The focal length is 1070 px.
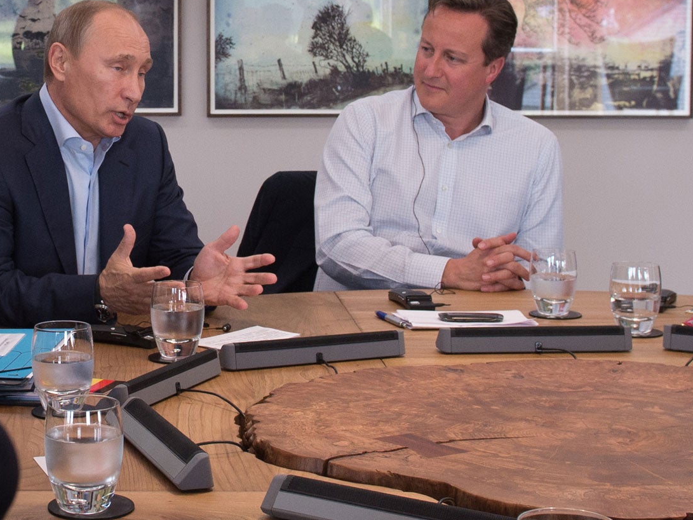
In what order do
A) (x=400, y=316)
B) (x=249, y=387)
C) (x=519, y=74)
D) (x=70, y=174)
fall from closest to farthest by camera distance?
1. (x=249, y=387)
2. (x=400, y=316)
3. (x=70, y=174)
4. (x=519, y=74)

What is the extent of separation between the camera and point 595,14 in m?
4.23

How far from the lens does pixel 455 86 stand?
3.34 metres

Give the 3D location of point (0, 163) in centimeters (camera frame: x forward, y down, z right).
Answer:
(271, -24, -85)

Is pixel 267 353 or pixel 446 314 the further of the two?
pixel 446 314

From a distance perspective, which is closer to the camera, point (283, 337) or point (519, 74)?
point (283, 337)

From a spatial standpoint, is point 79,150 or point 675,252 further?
point 675,252

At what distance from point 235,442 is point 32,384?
0.41 m

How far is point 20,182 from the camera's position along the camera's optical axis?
273 centimetres

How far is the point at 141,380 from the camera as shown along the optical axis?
171cm

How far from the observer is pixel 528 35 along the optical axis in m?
4.25

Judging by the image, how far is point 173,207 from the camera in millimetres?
3102

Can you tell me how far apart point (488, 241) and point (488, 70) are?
2.85 ft

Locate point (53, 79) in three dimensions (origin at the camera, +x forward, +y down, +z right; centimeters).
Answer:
(289, -48, -77)

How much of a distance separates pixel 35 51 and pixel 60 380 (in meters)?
3.14

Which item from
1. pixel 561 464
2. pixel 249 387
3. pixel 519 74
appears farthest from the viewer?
pixel 519 74

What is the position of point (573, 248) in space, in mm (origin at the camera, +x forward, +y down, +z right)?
(4329, -45, 932)

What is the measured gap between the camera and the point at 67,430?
1239 millimetres

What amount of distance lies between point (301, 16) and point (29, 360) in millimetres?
2748

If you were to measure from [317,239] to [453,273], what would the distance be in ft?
2.01

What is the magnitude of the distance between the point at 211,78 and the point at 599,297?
7.05 feet

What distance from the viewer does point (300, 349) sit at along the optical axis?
198 cm

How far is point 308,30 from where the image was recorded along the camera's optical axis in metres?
4.34
